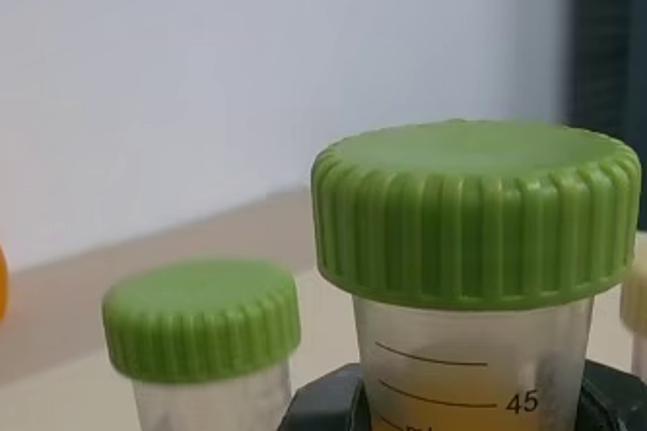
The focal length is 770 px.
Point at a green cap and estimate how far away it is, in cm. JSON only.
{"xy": [457, 214], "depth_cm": 6.7}
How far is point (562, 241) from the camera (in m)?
0.068
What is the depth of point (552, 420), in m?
0.081
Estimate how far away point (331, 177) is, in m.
0.074
